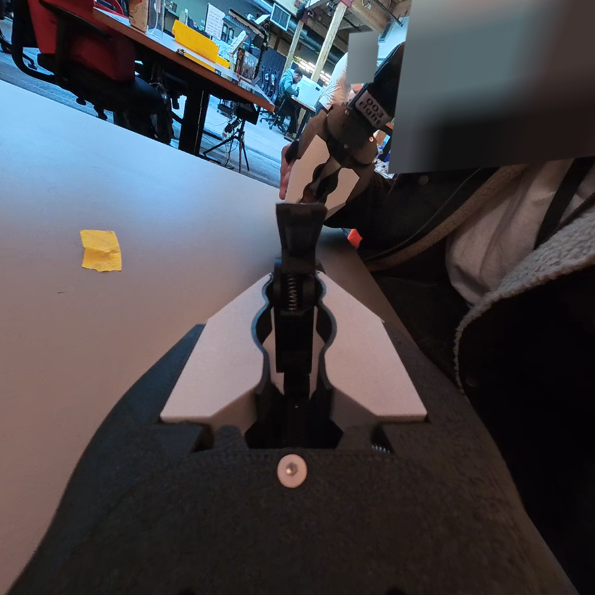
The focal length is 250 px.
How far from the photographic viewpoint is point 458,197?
13.82 inches

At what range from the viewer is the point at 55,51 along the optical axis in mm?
1151

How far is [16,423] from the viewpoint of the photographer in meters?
0.120

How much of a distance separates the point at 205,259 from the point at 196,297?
61 mm

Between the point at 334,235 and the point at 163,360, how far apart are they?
451mm

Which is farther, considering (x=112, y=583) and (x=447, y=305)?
(x=447, y=305)

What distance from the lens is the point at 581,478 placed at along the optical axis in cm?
22.1

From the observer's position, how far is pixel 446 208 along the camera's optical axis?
36.9 cm

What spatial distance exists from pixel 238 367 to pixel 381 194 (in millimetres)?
437

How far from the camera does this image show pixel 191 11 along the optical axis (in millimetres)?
4657

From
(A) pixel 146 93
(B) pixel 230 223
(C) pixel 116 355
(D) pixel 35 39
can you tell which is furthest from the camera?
(A) pixel 146 93

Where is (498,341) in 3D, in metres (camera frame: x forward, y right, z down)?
(0.301, 0.243, 0.053)

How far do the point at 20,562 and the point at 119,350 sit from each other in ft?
0.317

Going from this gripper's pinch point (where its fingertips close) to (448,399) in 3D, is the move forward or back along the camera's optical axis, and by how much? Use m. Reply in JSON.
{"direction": "back", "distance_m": 0.085}

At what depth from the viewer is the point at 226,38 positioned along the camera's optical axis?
15.240 feet

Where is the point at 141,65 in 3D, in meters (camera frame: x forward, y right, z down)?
(2.037, -1.276, -1.893)

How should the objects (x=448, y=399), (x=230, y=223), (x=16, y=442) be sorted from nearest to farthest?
(x=448, y=399)
(x=16, y=442)
(x=230, y=223)

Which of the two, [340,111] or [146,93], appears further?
[146,93]

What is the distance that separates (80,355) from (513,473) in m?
0.391

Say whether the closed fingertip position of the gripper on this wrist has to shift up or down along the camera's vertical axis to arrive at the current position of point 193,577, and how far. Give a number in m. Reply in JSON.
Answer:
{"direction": "down", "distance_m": 0.057}

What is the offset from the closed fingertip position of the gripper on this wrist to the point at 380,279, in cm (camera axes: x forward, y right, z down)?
(34.5, 16.6, -2.1)

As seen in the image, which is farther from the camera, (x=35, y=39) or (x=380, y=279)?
(x=35, y=39)

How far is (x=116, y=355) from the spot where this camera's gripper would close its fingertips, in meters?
0.129

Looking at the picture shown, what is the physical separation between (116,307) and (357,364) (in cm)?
18.8

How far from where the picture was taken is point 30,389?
13.1 cm

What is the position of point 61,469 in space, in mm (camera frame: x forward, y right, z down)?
(115, -109, 80)

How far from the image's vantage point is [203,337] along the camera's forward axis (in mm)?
88
